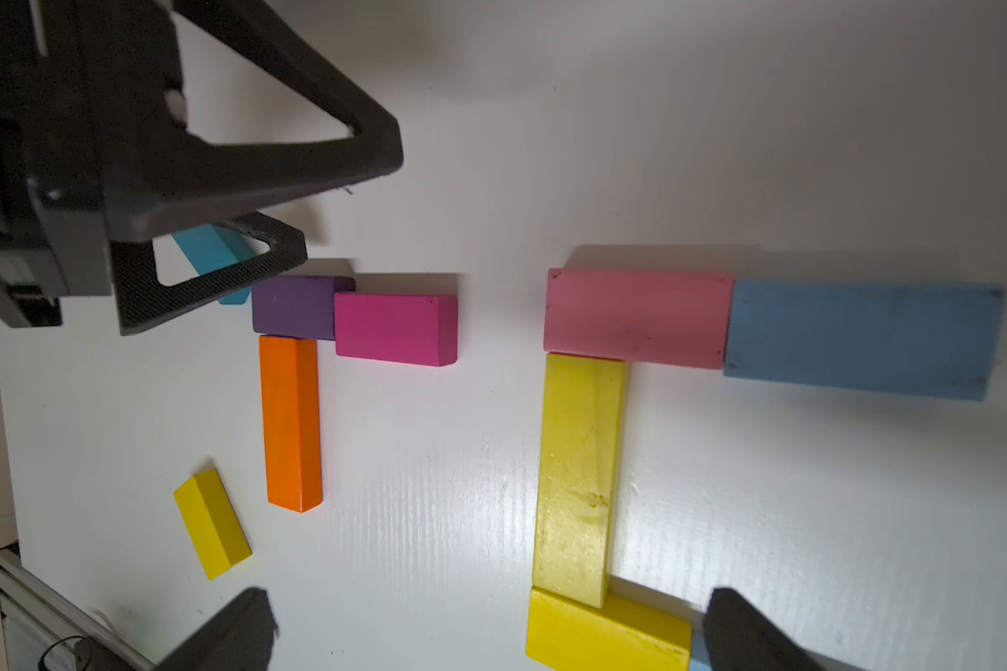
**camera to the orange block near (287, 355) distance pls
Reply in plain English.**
Seen from the camera, the orange block near (287, 355) lies at a depth of 8.7 inches.

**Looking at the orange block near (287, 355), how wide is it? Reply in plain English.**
The orange block near (287, 355) is approximately 1.2 inches in width.

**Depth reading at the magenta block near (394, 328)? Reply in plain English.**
The estimated depth of the magenta block near (394, 328) from the camera is 7.3 inches.

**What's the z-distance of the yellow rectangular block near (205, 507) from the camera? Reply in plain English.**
Seen from the camera, the yellow rectangular block near (205, 507) lies at a depth of 10.4 inches.

